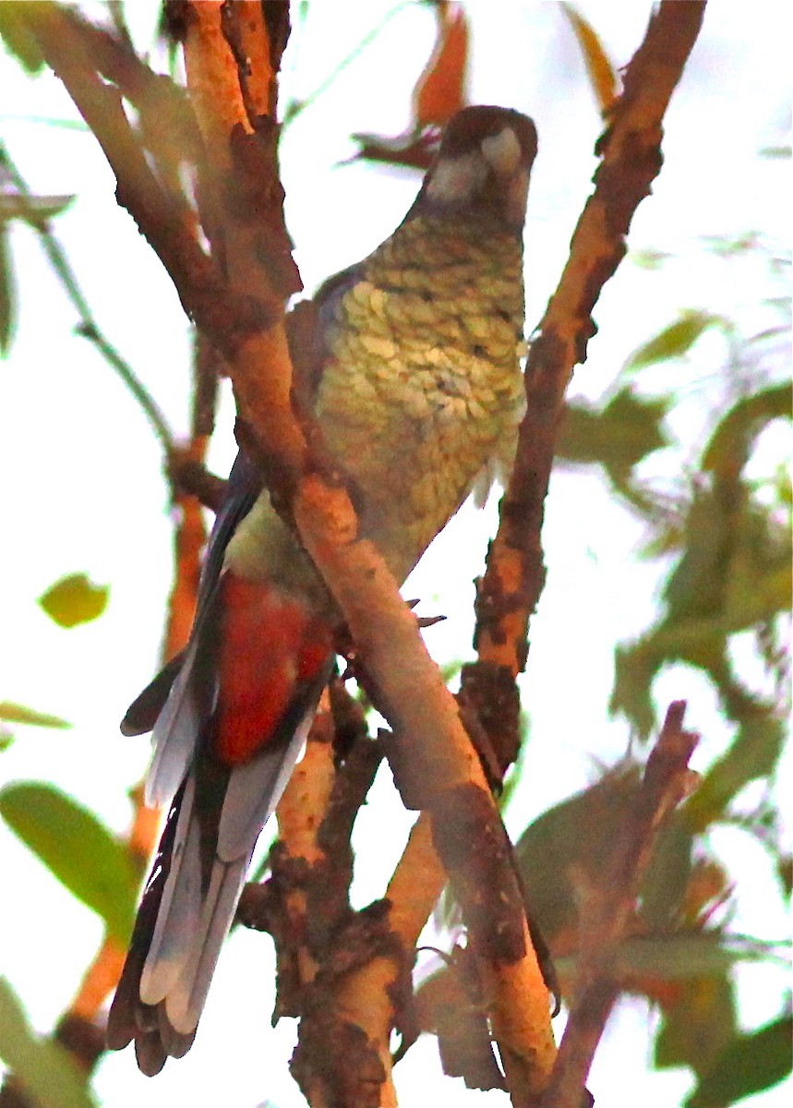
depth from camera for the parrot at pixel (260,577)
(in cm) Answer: Roughly 71.1cm
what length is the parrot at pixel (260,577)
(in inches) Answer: Roughly 12.6in
